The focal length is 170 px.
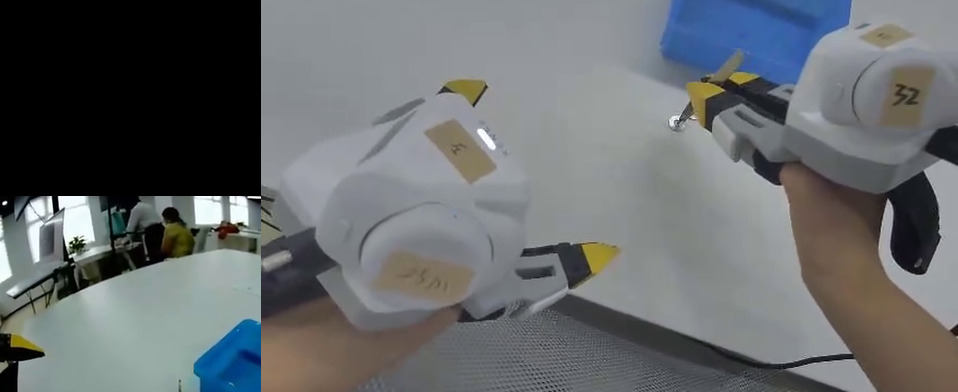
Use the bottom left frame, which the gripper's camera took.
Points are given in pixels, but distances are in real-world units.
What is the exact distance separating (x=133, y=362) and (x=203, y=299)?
0.237 meters

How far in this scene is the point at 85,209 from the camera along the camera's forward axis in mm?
4076

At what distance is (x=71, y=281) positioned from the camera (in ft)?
2.846

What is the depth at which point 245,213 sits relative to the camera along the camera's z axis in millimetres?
4725

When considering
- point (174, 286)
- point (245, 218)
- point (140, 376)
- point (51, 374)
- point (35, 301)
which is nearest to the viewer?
point (140, 376)

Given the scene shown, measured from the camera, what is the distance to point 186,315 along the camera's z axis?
0.333 metres

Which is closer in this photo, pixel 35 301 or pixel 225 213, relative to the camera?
pixel 35 301

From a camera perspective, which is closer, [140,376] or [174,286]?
[140,376]

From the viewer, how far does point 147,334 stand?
30.5 centimetres

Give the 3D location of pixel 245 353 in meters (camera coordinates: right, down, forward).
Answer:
(0.158, 0.080, 0.192)

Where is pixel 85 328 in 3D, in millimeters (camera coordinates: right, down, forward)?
(-105, 73, 382)

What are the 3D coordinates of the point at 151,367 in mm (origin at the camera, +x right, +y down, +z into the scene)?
(26, 103, 228)

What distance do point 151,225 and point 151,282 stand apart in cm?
174.5

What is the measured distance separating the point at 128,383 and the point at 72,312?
1.088 ft

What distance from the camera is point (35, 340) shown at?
403 millimetres

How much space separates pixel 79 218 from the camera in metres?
4.087

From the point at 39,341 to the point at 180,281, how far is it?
0.442m

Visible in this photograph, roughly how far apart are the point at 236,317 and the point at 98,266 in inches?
105.39

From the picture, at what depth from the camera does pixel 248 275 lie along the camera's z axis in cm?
49.4

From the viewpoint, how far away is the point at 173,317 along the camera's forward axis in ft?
1.111

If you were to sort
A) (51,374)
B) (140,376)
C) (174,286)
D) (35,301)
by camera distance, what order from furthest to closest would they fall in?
(35,301), (174,286), (51,374), (140,376)

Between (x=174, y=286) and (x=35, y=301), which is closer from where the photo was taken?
(x=174, y=286)

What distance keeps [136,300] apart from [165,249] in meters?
1.463
